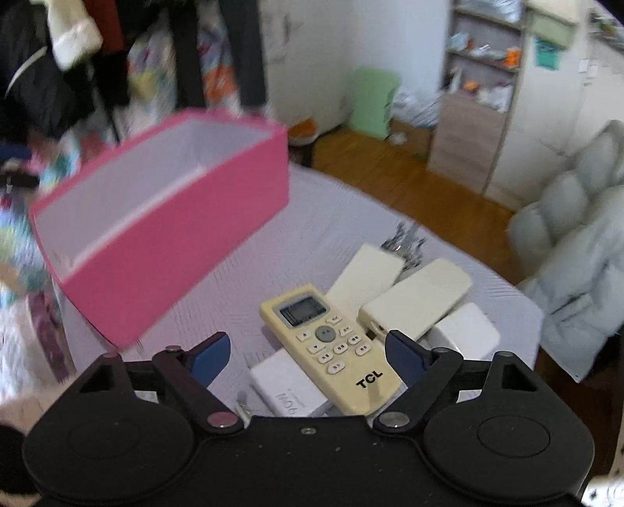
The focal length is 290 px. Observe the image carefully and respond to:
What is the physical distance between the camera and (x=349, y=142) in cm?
208.8

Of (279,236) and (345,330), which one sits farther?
(279,236)

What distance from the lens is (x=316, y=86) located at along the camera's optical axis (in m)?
1.786

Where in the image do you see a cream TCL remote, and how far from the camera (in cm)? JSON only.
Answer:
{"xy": [332, 346], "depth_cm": 20.9}

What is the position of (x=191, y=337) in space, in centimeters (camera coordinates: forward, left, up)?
(25.4, 11.0, -6.2)

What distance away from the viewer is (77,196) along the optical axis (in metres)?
0.282

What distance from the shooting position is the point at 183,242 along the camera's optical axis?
250mm

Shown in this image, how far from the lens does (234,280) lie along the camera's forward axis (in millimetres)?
298

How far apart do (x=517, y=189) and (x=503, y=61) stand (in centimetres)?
83.5

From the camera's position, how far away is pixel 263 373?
207 mm

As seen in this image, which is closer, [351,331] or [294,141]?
[351,331]

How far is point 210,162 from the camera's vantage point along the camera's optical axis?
416 millimetres

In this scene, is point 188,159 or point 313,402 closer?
point 313,402

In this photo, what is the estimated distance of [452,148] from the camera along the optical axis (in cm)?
162.1

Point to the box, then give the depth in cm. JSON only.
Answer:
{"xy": [168, 249], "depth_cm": 23.9}

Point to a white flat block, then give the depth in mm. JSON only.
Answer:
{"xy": [288, 390], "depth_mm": 197}

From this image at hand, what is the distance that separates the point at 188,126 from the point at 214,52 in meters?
0.770

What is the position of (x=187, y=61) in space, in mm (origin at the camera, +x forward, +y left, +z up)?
(761, 425, 741)

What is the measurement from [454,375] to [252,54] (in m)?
1.008

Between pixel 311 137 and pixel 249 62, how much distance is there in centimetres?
85.5
